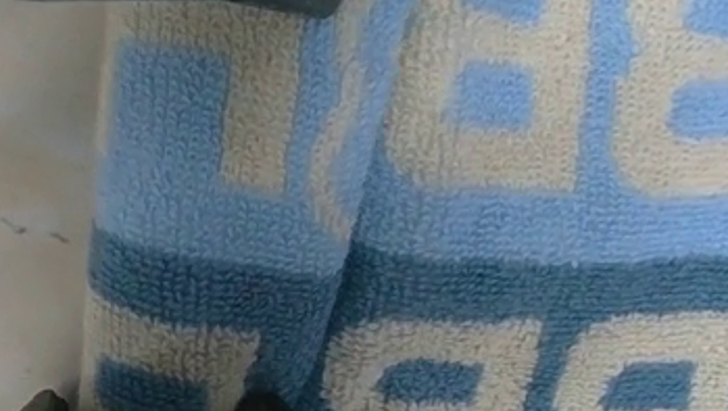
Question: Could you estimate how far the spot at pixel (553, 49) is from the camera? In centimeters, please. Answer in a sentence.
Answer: The range from the camera to the spot at pixel (553, 49) is 14 cm.

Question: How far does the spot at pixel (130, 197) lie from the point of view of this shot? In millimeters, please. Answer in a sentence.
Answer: Relative to the camera, the spot at pixel (130, 197) sits at a depth of 120 mm.

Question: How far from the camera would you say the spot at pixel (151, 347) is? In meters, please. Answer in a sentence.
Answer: The camera sees the spot at pixel (151, 347) at a depth of 0.12 m.

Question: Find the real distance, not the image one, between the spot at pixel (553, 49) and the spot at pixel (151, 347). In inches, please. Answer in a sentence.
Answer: The spot at pixel (151, 347) lies at a distance from the spot at pixel (553, 49) of about 3 in.

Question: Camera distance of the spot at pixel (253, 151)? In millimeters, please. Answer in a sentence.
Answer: The spot at pixel (253, 151) is at a depth of 123 mm.

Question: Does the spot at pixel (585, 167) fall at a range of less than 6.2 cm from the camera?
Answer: no

